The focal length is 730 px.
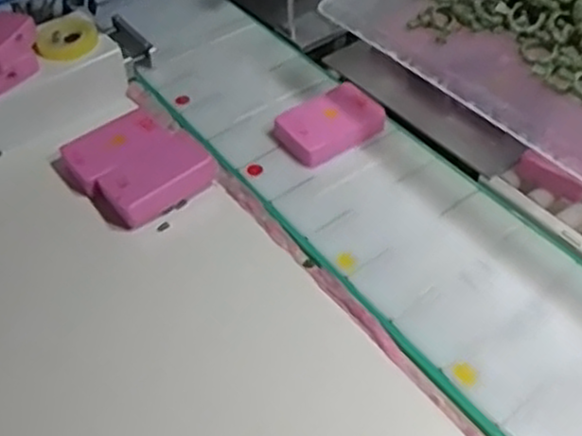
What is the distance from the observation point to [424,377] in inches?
15.81

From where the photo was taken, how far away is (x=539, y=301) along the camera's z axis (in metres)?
0.419

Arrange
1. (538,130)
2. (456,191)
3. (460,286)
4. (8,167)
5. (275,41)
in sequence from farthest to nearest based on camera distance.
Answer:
(275,41) > (8,167) > (456,191) > (460,286) > (538,130)

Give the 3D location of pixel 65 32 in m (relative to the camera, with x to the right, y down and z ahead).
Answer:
(-0.168, -0.138, 0.534)

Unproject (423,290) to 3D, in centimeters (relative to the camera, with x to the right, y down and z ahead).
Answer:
(7.5, 4.1, 42.5)

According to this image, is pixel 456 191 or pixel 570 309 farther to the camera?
pixel 456 191

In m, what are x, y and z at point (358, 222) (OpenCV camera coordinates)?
(0.042, 0.002, 0.463)

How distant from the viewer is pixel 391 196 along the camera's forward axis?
0.476 m

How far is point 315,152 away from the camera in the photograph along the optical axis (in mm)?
488

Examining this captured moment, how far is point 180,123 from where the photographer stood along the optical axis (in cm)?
53.4

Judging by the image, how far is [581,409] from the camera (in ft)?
1.239

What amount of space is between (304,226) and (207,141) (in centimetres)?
10.7

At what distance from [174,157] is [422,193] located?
0.163m

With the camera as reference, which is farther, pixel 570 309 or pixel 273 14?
pixel 273 14

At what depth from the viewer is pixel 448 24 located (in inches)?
17.34

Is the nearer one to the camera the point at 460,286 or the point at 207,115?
the point at 460,286

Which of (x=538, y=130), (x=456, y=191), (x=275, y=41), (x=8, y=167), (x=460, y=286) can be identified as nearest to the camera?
(x=538, y=130)

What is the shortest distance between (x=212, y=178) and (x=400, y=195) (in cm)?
12.5

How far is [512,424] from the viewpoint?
0.376 meters

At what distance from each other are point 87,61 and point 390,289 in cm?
27.1

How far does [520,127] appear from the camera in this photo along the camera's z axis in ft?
1.285

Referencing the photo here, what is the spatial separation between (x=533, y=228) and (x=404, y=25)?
14.9cm

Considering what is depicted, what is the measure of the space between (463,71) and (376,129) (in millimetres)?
97
